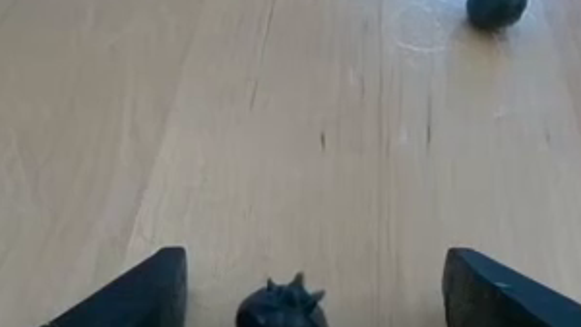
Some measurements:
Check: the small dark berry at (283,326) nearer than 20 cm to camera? yes
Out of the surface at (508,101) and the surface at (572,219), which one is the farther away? the surface at (508,101)
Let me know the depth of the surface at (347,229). about 12.2 cm
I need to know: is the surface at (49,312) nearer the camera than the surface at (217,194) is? yes
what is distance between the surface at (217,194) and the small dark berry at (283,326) about 3.4 cm
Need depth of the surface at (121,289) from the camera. about 8.6 cm
